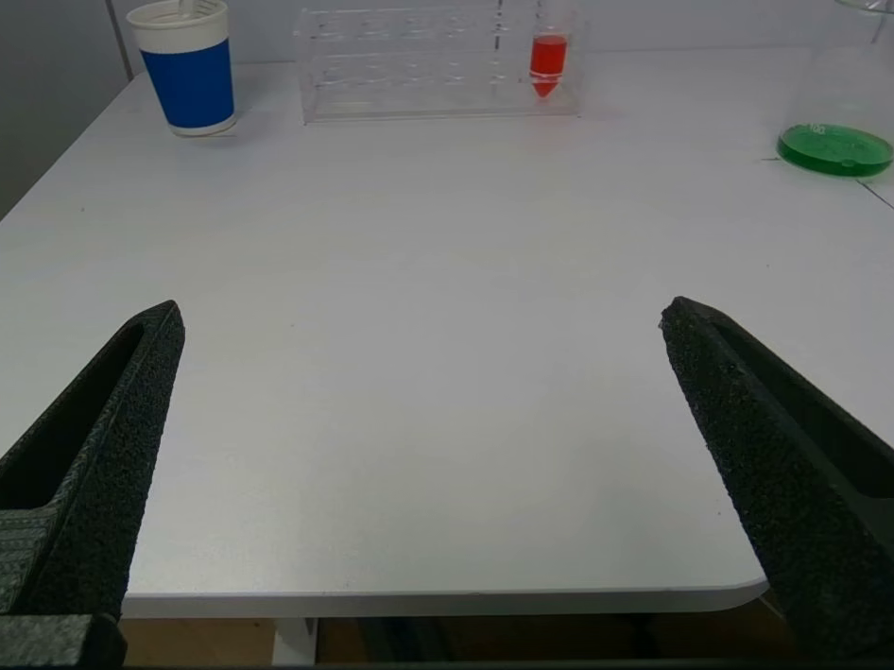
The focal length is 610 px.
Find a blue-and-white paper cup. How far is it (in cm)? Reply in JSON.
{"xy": [180, 41], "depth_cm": 46.7}
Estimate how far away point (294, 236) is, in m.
0.388
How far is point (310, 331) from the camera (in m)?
0.321
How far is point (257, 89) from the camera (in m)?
0.591
